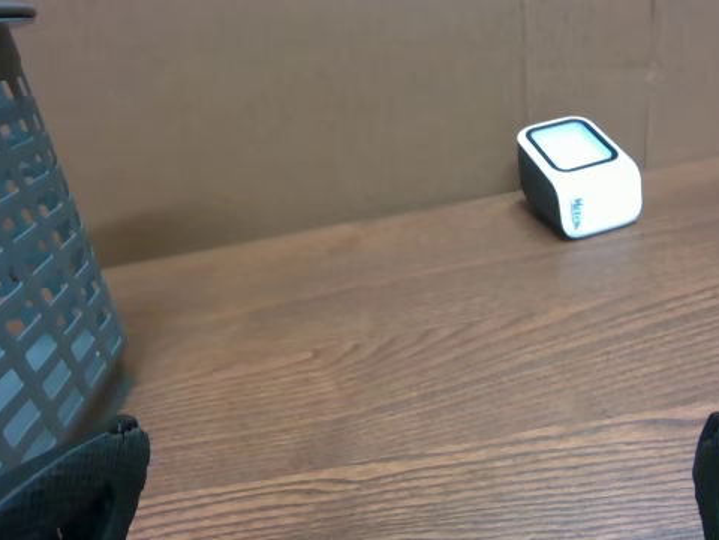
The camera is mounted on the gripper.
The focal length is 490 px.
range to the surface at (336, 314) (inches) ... 17.7
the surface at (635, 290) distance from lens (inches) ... 14.9
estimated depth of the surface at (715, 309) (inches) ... 13.2
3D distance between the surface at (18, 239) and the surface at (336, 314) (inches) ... 9.4
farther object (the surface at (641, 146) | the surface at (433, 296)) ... surface at (641, 146)
